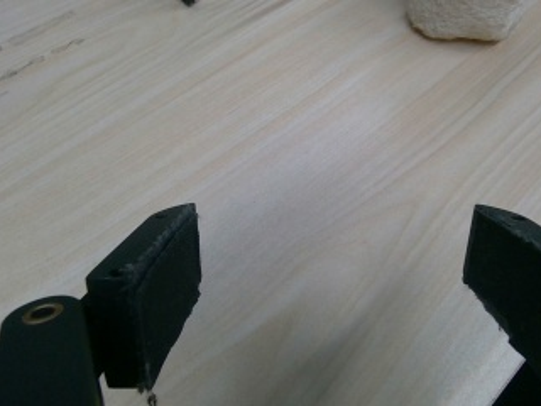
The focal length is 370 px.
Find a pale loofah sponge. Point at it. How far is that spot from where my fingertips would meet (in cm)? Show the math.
Where the fingertips would meet: at (332, 227), depth: about 11.4 cm
Pale loofah sponge: at (480, 21), depth: about 19.0 cm
Forward = object depth - fingertip depth = 19.0 - 11.4 = 7.6 cm
Right of the fingertips: about 8.4 cm
Down from the fingertips: about -10.3 cm
Straight-line distance = sqrt(forward^2 + right^2 + down^2) = sqrt(7.6^2 + 8.4^2 + (-10.3)^2) = 15.3 cm
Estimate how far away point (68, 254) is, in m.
0.151
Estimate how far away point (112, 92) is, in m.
0.191
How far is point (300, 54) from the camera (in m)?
0.202
